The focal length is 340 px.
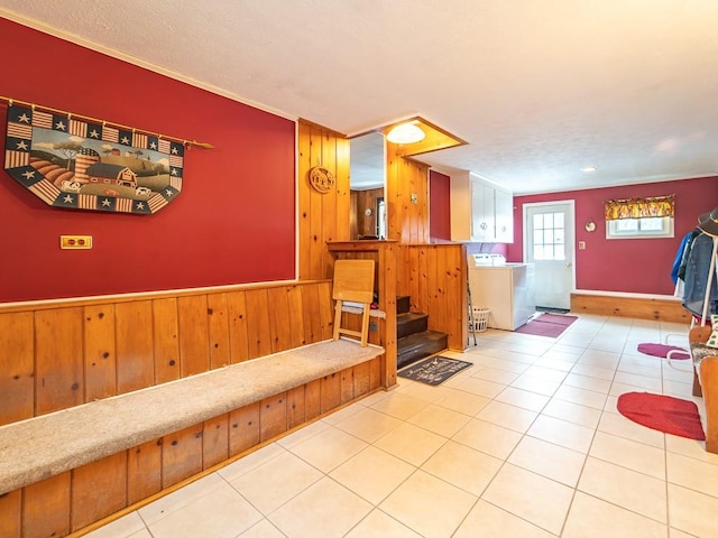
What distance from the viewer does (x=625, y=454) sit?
6.61 feet

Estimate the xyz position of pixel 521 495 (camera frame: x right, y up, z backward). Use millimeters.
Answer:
(811, -1136, -1686)

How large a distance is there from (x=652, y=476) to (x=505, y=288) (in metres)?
3.41

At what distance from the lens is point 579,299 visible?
21.1 ft

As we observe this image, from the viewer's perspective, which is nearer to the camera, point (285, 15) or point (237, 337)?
point (285, 15)

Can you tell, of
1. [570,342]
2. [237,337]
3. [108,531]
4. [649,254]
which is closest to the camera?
[108,531]

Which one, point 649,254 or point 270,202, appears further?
point 649,254

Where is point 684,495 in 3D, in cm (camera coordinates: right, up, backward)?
(161, -112, -167)

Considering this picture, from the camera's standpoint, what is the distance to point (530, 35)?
1.93 metres

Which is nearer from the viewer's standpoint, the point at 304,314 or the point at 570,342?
the point at 304,314

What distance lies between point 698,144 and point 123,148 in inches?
223

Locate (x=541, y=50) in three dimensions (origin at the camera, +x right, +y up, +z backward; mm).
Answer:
(1127, 1349, -2084)

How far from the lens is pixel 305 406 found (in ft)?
7.93

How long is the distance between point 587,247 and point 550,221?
853 mm

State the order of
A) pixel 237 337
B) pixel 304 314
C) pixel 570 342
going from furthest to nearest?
pixel 570 342 > pixel 304 314 > pixel 237 337

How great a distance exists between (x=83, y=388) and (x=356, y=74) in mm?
2550

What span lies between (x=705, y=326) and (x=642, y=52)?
2223 millimetres

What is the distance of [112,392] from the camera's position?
1.93 m

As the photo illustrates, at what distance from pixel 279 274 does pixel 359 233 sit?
475 cm

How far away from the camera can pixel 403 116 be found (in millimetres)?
3020

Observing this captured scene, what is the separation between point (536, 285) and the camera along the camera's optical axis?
7.12 metres

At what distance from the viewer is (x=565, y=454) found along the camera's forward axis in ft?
6.64

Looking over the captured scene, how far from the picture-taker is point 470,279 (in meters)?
5.41
